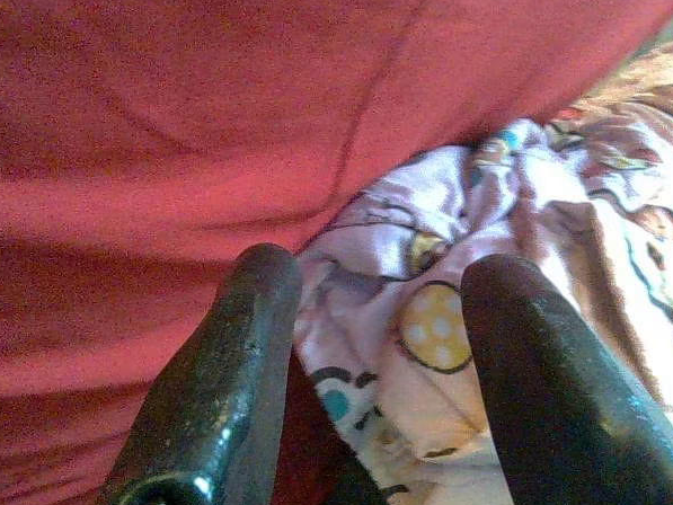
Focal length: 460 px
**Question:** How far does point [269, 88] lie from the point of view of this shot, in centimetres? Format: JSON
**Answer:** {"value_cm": 16}

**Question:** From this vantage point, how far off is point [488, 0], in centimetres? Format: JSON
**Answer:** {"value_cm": 22}

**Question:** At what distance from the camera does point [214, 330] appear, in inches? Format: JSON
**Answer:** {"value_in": 3}

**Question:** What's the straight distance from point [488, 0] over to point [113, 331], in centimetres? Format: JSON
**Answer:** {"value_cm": 24}

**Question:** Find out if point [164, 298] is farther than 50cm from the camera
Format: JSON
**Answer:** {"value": false}

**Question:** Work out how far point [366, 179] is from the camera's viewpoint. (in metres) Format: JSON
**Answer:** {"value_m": 0.33}

